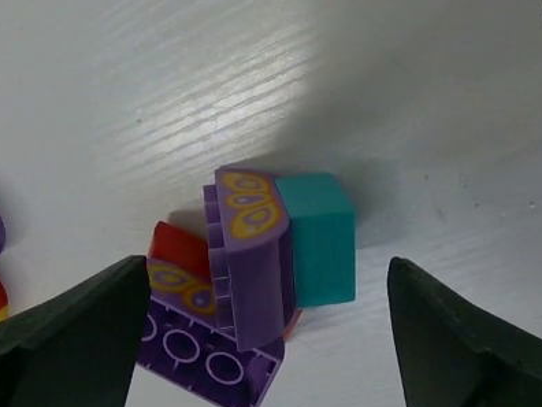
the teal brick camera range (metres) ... 0.158
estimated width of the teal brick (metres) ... 0.018
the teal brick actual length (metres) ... 0.042
